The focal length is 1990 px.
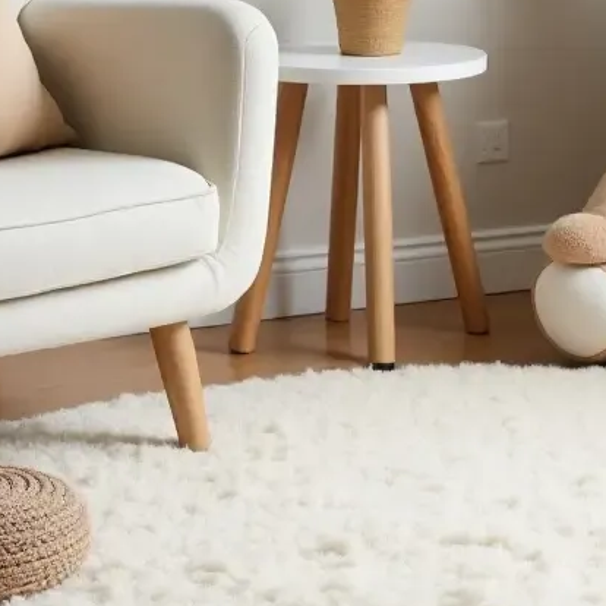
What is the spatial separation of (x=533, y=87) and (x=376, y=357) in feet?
2.80

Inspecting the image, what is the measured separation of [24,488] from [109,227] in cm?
42

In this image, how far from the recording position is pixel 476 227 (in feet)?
13.2

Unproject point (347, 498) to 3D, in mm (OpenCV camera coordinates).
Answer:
(62, 264, 2740)

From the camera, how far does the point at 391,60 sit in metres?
3.43

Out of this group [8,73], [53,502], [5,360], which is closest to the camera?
[53,502]

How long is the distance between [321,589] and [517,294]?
1.70m

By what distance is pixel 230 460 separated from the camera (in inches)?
114

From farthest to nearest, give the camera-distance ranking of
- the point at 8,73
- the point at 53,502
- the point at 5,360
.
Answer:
1. the point at 5,360
2. the point at 8,73
3. the point at 53,502

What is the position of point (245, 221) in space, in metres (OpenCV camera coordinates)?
(-0.08, -0.12, 2.95)

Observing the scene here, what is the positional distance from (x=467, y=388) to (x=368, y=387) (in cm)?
16

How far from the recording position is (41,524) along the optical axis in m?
2.42

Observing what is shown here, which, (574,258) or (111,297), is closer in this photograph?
(111,297)

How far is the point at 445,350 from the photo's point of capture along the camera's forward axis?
3602mm

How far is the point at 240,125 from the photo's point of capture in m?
2.90

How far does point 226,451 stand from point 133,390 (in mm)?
439

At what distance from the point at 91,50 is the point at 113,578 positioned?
97cm

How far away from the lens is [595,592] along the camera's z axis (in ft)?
7.80

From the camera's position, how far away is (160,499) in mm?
2744

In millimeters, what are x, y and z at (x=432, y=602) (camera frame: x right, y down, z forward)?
(153, 351, 2378)

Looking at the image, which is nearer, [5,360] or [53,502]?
[53,502]

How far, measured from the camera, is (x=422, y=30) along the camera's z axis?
12.7 ft

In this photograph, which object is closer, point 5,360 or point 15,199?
point 15,199
